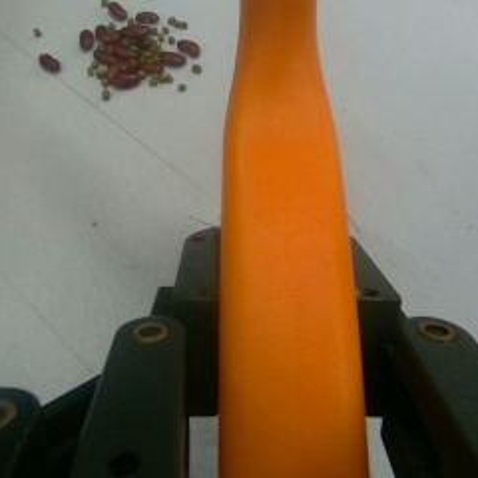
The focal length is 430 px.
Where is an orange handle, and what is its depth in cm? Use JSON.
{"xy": [291, 387], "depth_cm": 6.7}
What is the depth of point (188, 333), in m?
0.079
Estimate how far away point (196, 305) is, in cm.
7.9
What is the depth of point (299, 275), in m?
0.075
